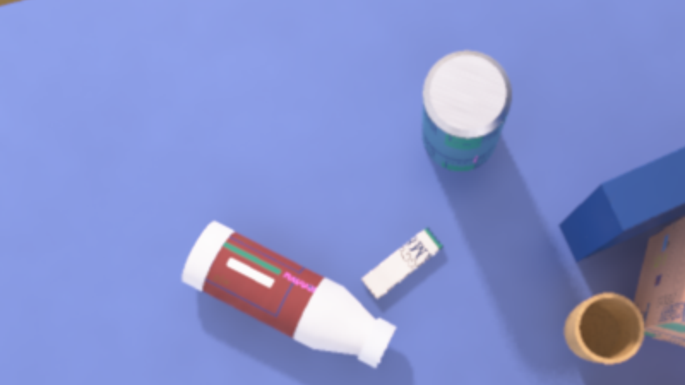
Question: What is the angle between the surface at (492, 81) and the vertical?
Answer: 88 deg

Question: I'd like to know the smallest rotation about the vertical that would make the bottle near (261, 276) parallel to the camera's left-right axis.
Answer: 27 deg

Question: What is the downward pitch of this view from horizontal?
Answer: 81 deg

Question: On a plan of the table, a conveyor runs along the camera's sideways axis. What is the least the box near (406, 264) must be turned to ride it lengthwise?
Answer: 38 deg

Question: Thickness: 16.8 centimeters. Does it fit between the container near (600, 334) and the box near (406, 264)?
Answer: No

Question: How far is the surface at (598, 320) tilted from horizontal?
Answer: 0 deg

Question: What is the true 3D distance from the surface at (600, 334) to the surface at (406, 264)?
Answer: 13.9 centimeters

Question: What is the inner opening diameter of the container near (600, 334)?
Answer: 3.8 centimeters

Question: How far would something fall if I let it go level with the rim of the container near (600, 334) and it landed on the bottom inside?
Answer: 6.7 centimeters

